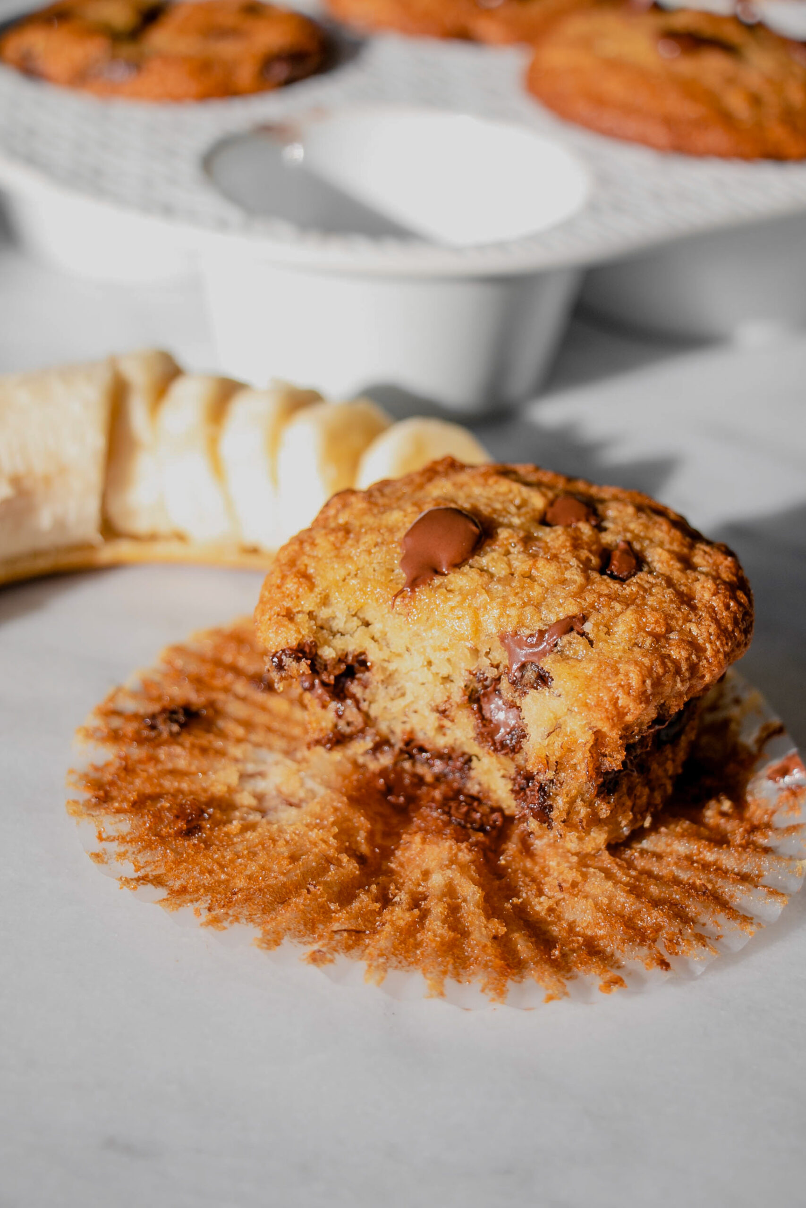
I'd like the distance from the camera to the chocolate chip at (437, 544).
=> ~9.2 inches
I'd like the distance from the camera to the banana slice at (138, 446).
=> ~11.5 inches
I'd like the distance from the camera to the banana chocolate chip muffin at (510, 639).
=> ~9.0 inches
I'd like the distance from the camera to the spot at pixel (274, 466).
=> ~11.3 inches
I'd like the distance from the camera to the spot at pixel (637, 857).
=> ~9.3 inches
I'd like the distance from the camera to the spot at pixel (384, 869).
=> ~9.1 inches
